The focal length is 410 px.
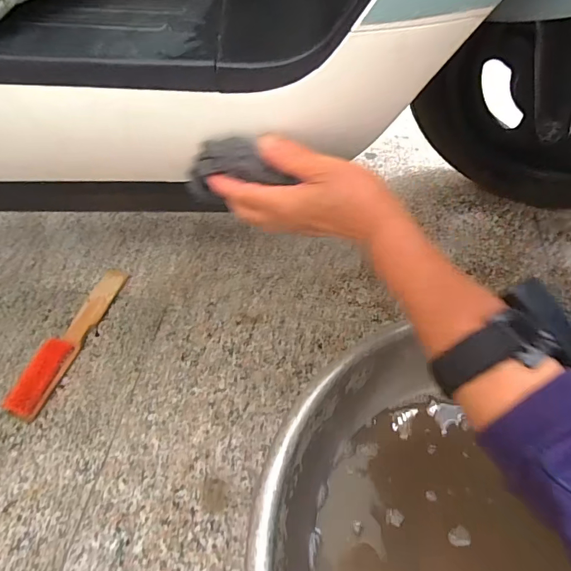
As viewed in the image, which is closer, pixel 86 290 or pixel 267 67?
pixel 267 67

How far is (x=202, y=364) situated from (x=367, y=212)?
30.1 centimetres

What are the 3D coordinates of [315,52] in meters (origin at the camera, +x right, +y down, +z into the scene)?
(0.020, -0.150, 0.263)

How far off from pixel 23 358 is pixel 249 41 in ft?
1.481

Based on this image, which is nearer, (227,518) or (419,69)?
(419,69)

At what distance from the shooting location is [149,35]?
0.286m

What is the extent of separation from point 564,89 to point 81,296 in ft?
2.038

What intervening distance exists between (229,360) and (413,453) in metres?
0.226

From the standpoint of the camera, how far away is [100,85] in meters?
0.273

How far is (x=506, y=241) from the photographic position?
583mm

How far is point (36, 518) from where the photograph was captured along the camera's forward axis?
1.319 ft

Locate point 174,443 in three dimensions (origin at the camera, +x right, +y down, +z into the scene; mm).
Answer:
(-119, 169, 440)

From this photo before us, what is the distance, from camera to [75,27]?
28.8 cm

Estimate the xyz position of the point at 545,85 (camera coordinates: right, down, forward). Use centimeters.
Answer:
(26.5, -20.5, 41.8)

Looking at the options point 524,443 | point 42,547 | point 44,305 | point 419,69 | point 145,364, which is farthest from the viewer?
point 44,305

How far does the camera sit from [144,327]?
529 mm

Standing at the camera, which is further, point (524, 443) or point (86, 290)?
point (86, 290)

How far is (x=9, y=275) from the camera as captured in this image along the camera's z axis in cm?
58.9

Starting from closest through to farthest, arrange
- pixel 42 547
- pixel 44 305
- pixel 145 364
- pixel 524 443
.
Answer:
pixel 524 443
pixel 42 547
pixel 145 364
pixel 44 305

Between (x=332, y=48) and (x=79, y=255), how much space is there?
497 millimetres

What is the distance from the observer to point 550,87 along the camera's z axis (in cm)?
41.8

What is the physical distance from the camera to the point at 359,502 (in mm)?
366

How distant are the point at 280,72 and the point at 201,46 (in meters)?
0.059
